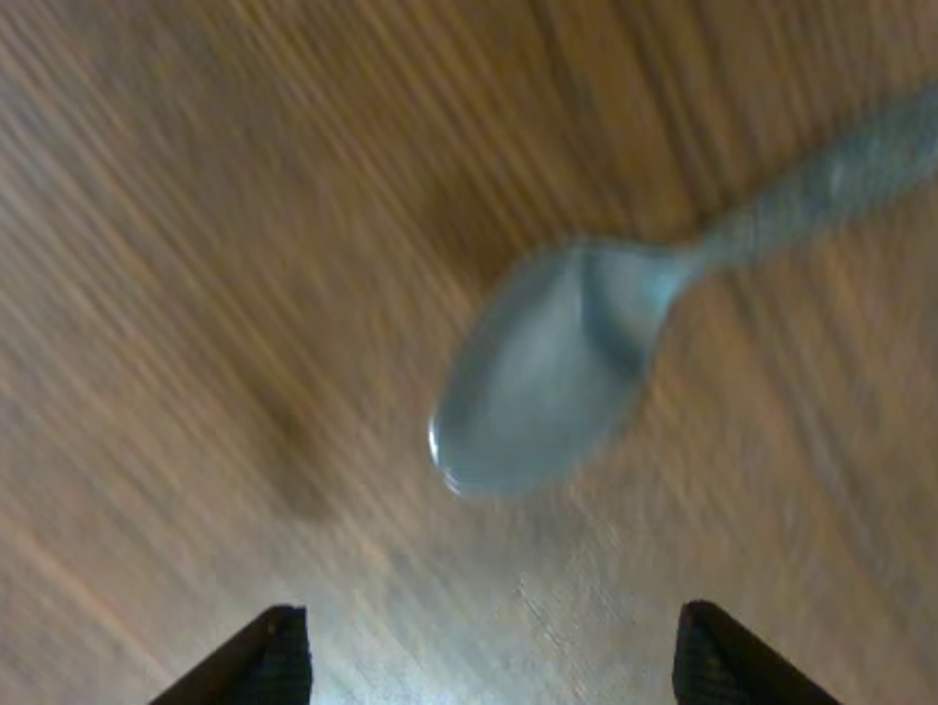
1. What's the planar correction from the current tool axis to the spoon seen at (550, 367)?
0.3in right / 1.1in up
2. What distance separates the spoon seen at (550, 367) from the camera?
around 4.3in
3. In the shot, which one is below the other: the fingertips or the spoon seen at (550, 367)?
the fingertips
